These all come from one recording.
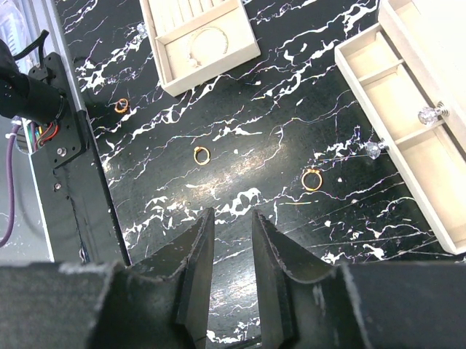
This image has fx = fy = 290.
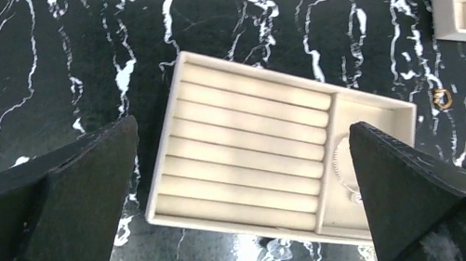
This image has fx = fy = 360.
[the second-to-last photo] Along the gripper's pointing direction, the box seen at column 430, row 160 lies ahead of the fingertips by 108 millimetres.
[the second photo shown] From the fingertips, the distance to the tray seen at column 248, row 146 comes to 163 millimetres.
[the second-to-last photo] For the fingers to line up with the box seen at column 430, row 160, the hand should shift 193 millimetres right.
